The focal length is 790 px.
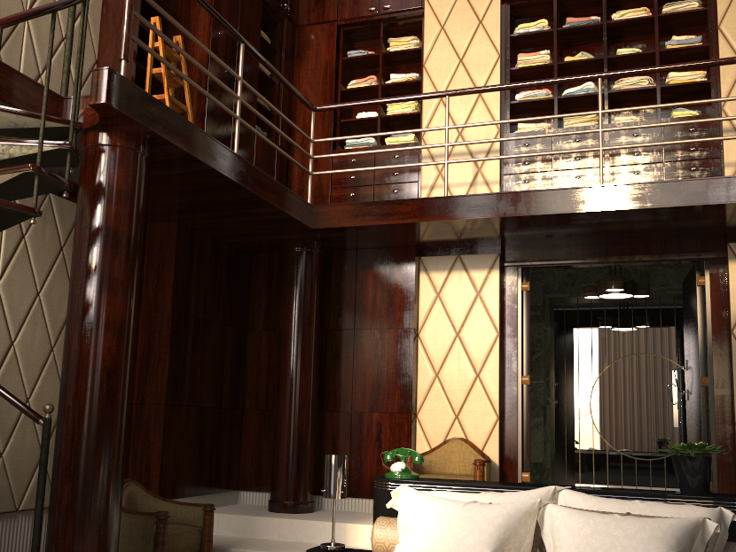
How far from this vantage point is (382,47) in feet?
21.1

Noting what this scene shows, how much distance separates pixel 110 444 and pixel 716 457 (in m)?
3.79

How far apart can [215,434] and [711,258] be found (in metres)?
3.64

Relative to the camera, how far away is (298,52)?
6.62m

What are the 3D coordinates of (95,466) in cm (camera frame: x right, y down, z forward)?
(-119, 83, 340)

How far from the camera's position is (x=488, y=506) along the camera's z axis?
2576mm

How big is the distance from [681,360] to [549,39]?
3006 mm

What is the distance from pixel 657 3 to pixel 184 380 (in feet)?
14.6

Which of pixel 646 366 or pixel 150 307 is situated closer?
pixel 150 307

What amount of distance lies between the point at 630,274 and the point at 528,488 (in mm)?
4166

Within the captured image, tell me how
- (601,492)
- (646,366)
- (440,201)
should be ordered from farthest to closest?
(646,366), (440,201), (601,492)

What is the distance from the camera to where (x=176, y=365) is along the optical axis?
5169mm

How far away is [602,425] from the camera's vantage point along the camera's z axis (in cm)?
702

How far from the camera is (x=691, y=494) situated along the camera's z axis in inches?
118

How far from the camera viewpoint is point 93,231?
3.58m

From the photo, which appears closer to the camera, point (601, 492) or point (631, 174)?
point (601, 492)

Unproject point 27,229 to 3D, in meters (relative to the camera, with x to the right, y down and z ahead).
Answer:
(-1.87, -0.26, 4.33)

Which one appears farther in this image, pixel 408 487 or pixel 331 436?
pixel 331 436

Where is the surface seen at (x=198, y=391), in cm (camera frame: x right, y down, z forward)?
(-118, 80, 542)

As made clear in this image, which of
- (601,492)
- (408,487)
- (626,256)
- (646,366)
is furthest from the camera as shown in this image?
(646,366)

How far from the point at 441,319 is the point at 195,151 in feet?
7.89

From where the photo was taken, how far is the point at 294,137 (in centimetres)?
648

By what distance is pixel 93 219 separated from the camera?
11.8 ft
